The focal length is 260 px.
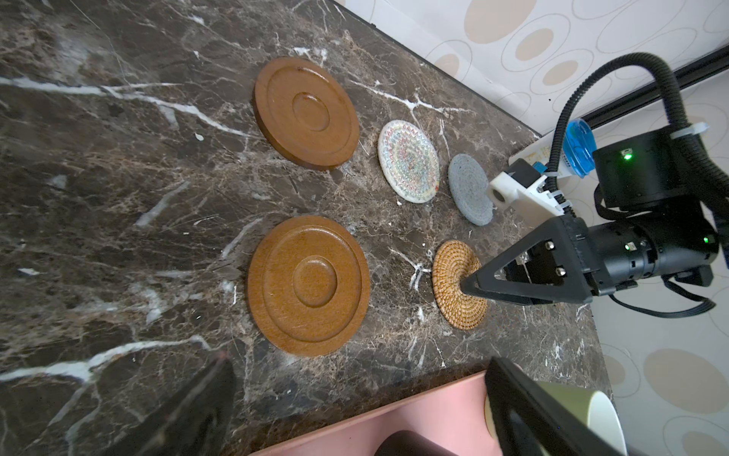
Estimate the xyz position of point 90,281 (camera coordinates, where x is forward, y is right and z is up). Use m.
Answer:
(0.151, -0.160, -0.029)

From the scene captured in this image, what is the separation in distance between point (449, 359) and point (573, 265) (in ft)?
0.525

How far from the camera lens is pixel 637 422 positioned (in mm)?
541

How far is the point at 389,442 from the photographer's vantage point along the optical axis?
0.728ft

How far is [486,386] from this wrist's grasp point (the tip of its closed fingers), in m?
0.048

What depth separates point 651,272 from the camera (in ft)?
0.775

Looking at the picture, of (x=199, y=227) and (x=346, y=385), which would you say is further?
(x=346, y=385)

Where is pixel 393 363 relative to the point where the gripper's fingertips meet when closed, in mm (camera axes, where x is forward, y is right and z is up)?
(158, 32, -74)

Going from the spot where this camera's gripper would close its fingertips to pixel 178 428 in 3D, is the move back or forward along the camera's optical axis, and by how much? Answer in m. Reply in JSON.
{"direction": "back", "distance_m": 0.028}

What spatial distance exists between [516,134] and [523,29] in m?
0.189

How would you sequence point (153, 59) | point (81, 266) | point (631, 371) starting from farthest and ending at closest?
point (631, 371)
point (153, 59)
point (81, 266)

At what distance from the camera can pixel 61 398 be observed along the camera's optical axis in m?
0.135

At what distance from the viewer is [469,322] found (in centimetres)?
32.4

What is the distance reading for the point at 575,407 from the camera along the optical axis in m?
0.235

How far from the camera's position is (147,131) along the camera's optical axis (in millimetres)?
183

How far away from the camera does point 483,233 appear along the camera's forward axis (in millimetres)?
393

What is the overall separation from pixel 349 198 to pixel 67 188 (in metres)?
0.202

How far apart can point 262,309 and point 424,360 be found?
18.2cm

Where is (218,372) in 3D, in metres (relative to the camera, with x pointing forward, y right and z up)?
(0.084, -0.047, -0.044)

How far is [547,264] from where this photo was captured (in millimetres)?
227

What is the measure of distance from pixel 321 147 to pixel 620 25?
56.6 cm

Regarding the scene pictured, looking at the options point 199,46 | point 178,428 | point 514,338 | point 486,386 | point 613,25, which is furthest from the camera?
point 613,25

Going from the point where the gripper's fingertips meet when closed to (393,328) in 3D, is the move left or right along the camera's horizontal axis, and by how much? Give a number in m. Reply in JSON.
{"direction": "right", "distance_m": 0.034}

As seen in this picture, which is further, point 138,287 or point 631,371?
point 631,371

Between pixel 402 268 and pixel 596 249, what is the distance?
172 millimetres

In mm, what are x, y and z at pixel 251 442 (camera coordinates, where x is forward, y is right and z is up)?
(175, -75, -138)

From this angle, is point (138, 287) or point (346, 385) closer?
point (138, 287)
